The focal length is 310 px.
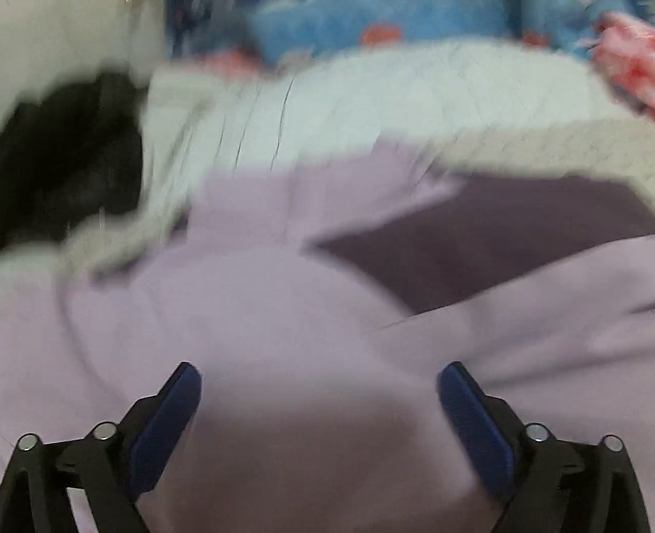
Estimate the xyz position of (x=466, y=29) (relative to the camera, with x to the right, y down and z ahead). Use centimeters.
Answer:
(34.3, -58.2, 55.1)

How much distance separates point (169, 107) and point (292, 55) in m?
0.302

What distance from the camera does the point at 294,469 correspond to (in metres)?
0.111

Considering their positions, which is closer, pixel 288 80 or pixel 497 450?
pixel 497 450

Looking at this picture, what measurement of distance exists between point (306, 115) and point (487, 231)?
371mm

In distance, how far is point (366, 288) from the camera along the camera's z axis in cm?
17.3

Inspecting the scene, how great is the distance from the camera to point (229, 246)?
21.3cm

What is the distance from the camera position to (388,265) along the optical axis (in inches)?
6.97

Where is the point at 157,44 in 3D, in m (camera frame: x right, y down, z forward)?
(-0.496, -0.675, 0.661)

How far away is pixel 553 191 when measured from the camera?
173mm

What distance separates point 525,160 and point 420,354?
0.916 feet

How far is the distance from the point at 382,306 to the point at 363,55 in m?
0.627

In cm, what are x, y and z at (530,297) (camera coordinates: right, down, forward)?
(9.4, 1.3, 12.2)

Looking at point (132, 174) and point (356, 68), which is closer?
point (132, 174)

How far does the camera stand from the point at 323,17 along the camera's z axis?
54.7cm

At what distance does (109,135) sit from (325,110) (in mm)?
361

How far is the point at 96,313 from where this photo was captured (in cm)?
17.2

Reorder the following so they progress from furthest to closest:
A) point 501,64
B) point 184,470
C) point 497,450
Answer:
point 501,64, point 184,470, point 497,450

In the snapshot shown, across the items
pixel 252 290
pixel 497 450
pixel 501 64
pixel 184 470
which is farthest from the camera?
pixel 501 64

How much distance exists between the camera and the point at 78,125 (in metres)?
0.336

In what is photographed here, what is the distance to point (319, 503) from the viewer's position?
99 millimetres

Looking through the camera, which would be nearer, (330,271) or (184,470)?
(184,470)

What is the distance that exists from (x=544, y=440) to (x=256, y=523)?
11.2 cm
